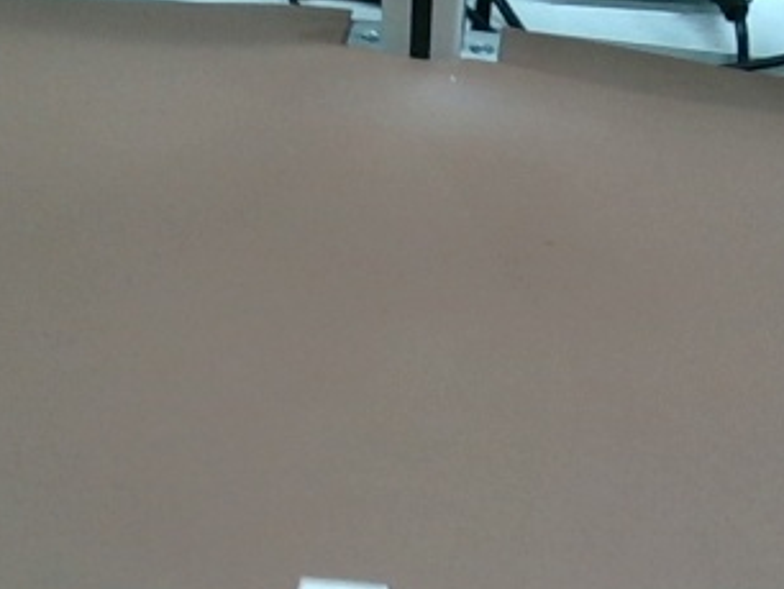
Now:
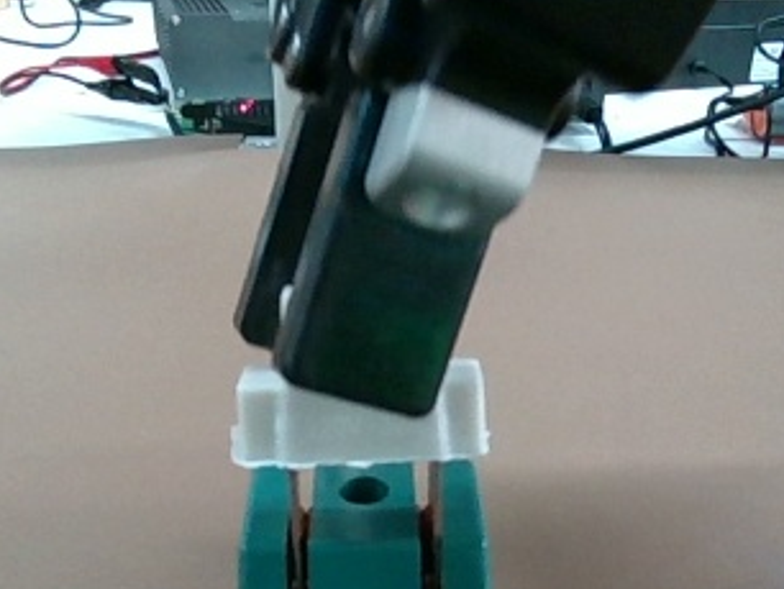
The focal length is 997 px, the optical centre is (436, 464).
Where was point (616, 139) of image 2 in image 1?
[754, 49]
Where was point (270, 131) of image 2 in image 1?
[378, 0]
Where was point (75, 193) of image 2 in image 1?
[176, 90]
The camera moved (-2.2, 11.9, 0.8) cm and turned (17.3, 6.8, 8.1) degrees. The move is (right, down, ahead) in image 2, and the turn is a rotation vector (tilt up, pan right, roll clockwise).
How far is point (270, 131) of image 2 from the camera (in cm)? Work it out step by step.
Same point in image 1: (378, 0)
Lens distortion: small
Without the rotation = (378, 0) rotated by (-17.3, -6.8, -8.1) degrees = (227, 344)
Parallax in y = 344 - 131 = 213 px
Pixels from centre = 344 - 464 = -120 px
Depth = (focal length · move down - pixels from centre · move ahead) / parallax = (997 · 11.9 - (-120) · 0.8) / 213 = (11864.3 - (-96)) / 213 = 11960.3 / 213 = 56.2 cm
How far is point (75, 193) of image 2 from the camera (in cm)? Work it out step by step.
Same point in image 1: (176, 90)
Lens distortion: small
Without the rotation = (176, 90) rotated by (-17.3, -6.8, -8.1) degrees = (35, 445)
Parallax in y = 445 - 193 = 252 px
Pixels from centre = 445 - 464 = -19 px
Depth = (focal length · move down - pixels from centre · move ahead) / parallax = (997 · 11.9 - (-19) · 0.8) / 252 = (11864.3 - (-15.2)) / 252 = 11879.5 / 252 = 47.1 cm
